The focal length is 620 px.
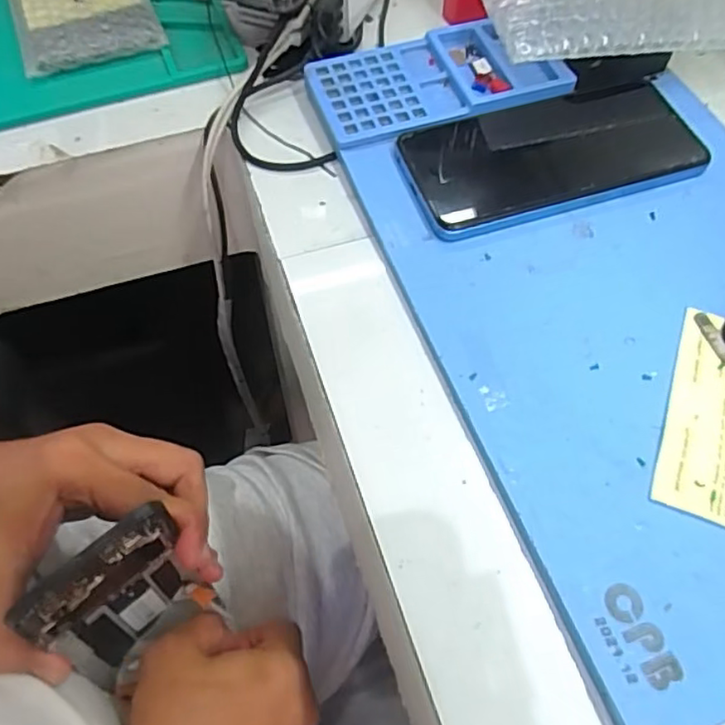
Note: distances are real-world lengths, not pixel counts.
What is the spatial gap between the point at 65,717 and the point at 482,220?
0.314 metres

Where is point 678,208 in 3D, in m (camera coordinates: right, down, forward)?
(0.172, -0.084, 0.344)

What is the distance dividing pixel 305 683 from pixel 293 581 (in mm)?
95

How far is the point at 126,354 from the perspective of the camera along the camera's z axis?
24.79 inches

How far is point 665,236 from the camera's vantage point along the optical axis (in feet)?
1.094

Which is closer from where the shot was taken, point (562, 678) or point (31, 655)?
point (562, 678)

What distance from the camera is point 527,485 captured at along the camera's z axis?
10.28 inches

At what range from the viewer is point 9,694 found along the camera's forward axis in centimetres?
27.4

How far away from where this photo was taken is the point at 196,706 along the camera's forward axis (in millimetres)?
292

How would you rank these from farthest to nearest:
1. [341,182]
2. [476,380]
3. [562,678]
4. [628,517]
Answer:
[341,182]
[476,380]
[628,517]
[562,678]

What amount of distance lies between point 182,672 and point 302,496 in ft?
0.534

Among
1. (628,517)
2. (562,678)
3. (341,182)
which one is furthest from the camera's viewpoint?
(341,182)

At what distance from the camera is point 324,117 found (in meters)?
0.364

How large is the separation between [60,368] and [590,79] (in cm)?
51.5

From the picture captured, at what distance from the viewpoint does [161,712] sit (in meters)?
0.291

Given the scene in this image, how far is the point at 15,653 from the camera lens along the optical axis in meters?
0.276

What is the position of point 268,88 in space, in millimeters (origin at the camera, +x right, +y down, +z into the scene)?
(-59, -172, 393)

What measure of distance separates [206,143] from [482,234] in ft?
0.586

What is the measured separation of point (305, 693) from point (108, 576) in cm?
12.4

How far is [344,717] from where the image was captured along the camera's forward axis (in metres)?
0.906

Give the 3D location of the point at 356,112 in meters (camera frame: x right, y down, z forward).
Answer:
(-0.003, -0.145, 0.364)

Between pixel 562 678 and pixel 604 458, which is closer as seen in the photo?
pixel 562 678
